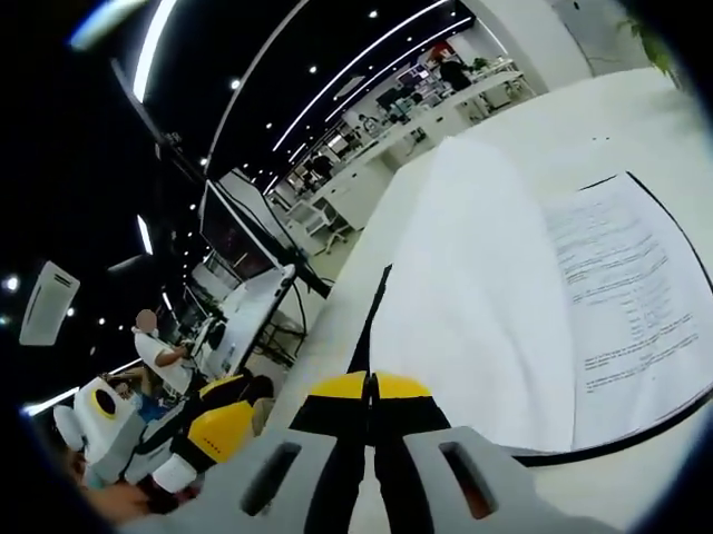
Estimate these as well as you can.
Can you tell me which is farther away, the point at <264, 295> or the point at <456, 399>?

The point at <264, 295>.

what is distance of the point at <528, 213> to the camera
(in cm)

26.5 centimeters.

Could you estimate how far the point at <490, 324> is from the camera? (in cm)

21.6 centimeters.

